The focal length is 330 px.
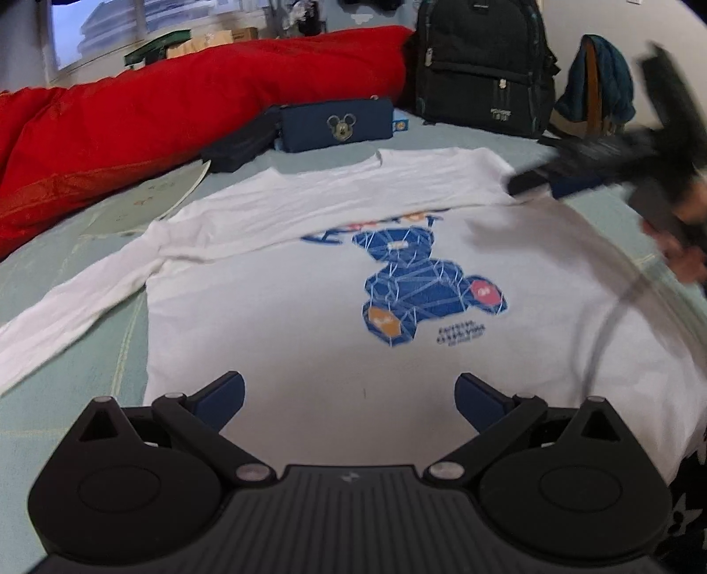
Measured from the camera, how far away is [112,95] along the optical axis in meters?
0.468

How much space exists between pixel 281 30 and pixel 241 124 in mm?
1515

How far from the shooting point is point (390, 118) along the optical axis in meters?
0.520

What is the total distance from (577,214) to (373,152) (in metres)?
0.312

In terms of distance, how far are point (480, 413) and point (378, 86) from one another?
74.8cm

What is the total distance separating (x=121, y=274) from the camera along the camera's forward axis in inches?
10.74

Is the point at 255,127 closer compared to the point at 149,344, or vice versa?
the point at 149,344

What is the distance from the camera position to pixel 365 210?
0.999 feet

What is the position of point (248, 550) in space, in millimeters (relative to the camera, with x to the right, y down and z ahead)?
(-15, 38, 38)

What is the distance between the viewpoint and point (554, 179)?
0.172 meters

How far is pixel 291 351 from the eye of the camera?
191 mm

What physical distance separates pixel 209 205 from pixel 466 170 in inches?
12.28

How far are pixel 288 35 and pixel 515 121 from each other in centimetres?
156.0

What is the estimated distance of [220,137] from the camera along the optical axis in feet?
1.721

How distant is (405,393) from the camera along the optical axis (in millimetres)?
167

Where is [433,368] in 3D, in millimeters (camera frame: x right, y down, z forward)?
(46, 39, 178)

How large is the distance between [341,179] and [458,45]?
505 millimetres

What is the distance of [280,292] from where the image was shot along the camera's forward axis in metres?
0.231

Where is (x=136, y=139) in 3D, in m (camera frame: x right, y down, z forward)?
(-0.387, -0.289, 0.456)

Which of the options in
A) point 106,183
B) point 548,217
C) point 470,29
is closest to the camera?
point 548,217

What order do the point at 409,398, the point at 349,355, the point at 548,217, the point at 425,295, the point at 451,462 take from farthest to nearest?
the point at 548,217
the point at 425,295
the point at 349,355
the point at 409,398
the point at 451,462

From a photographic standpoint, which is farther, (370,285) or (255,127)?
(255,127)

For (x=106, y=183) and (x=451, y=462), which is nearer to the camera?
(x=451, y=462)
